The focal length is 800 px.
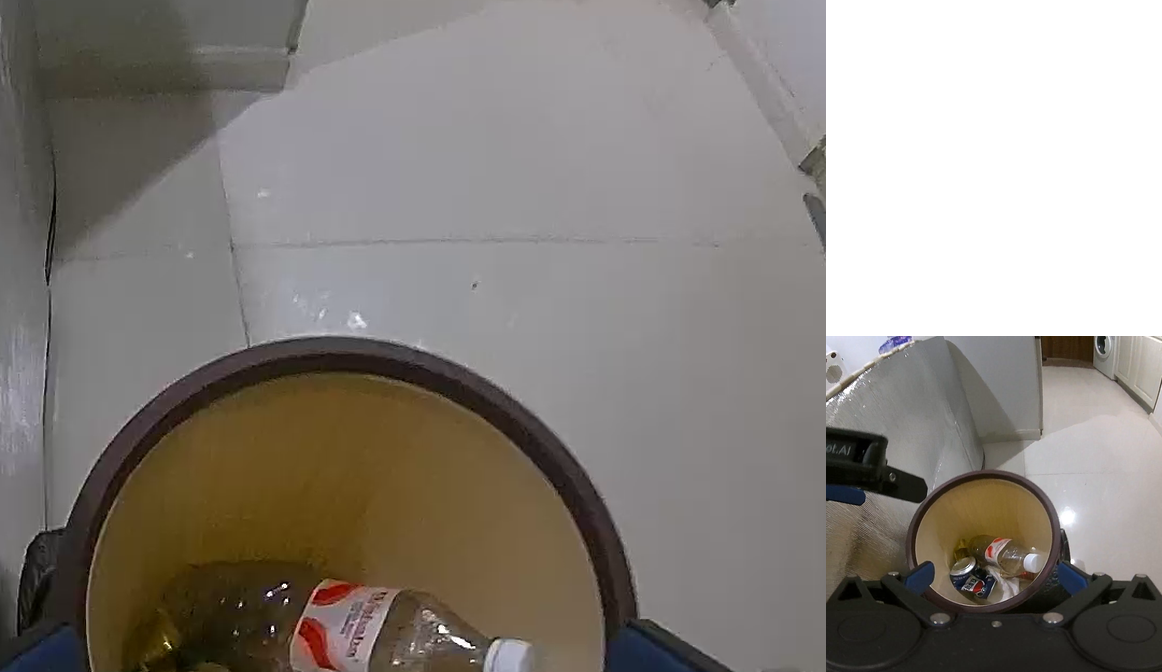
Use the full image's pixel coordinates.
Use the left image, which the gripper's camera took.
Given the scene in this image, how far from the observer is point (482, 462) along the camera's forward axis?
388 mm

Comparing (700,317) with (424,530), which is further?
(700,317)

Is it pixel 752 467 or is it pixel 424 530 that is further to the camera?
pixel 752 467

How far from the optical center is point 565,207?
120.6 centimetres

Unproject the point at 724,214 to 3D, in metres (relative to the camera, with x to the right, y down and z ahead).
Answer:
(0.548, -0.225, 1.332)

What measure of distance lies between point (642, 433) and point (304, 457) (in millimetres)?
726

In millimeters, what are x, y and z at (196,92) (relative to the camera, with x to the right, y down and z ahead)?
(-308, -362, 1110)

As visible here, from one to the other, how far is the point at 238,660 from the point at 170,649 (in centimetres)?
4.0

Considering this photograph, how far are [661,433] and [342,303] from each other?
457 millimetres

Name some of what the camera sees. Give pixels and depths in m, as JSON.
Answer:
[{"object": "bin", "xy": [178, 409], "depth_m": 0.316}]

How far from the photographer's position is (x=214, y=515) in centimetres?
41.8

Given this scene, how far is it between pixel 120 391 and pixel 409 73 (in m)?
0.72

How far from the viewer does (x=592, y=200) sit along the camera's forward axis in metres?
1.24

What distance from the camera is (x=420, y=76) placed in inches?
49.92

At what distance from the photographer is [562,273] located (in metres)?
1.14

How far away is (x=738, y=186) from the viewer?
1.39 meters

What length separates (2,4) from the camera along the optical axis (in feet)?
2.00

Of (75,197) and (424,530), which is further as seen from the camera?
(75,197)
